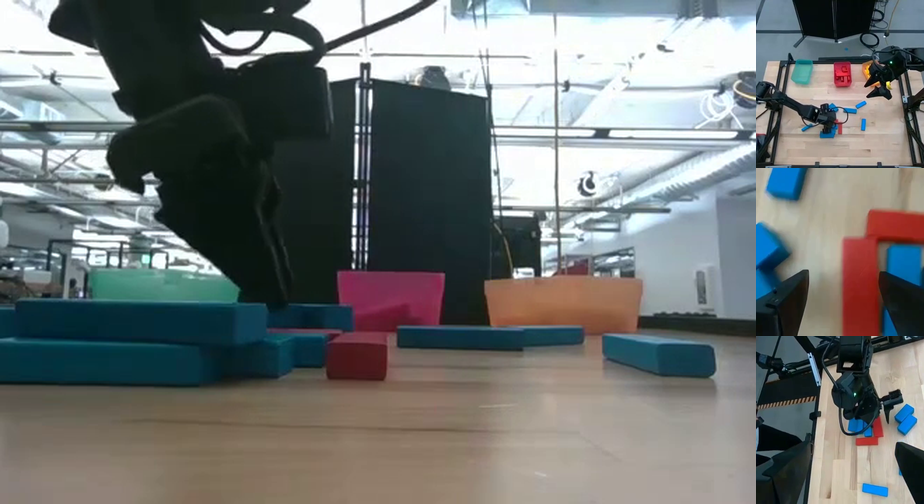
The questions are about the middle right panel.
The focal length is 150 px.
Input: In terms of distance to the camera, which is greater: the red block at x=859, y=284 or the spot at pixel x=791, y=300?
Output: The red block at x=859, y=284
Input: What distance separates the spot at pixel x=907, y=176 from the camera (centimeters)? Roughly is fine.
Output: Around 15 cm
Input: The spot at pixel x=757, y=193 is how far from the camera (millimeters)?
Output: Around 154 mm
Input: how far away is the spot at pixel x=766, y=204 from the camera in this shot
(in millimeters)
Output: Around 152 mm
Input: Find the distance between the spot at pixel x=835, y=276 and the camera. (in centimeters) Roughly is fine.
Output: Around 14 cm
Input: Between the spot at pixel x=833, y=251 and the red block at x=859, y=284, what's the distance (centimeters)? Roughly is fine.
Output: Around 4 cm
